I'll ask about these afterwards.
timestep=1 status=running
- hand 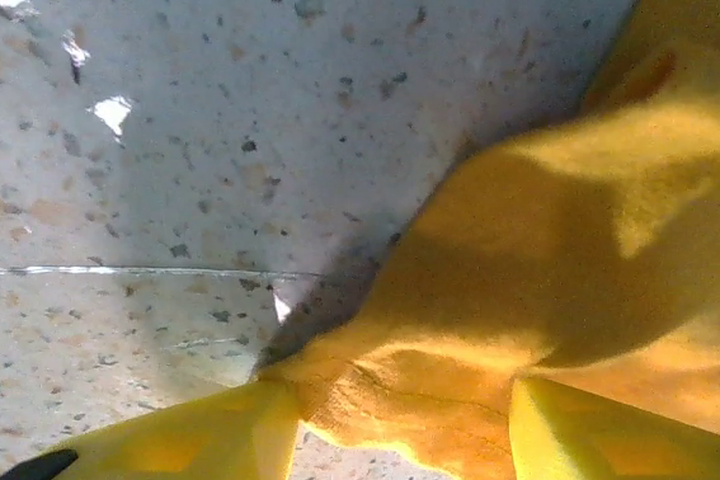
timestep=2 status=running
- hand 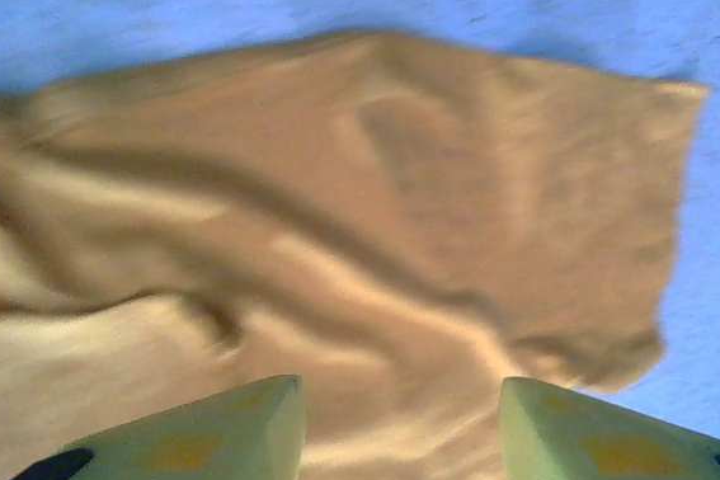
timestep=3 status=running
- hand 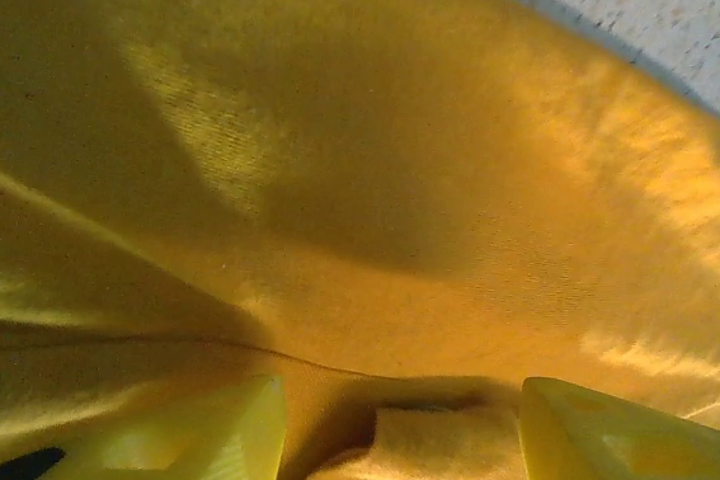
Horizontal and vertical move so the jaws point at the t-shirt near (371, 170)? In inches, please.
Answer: Shift it 0.3in to the left and 1.4in up.
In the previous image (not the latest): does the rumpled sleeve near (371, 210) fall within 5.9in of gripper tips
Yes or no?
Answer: Yes
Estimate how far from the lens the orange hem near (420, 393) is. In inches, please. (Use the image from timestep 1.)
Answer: Around 3.7in.
